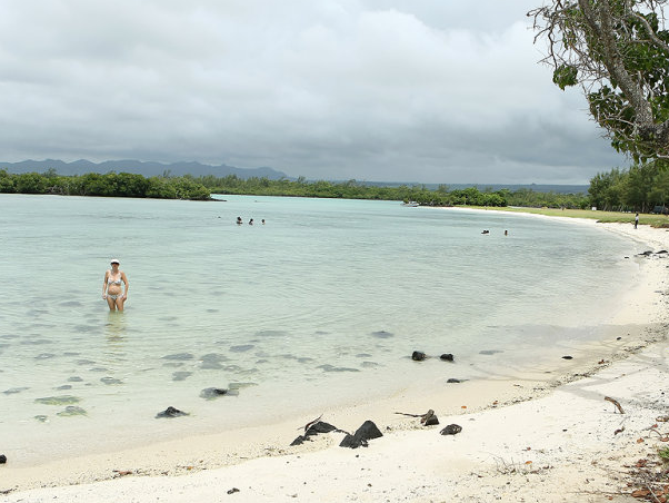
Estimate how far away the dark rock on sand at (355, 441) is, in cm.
711.7
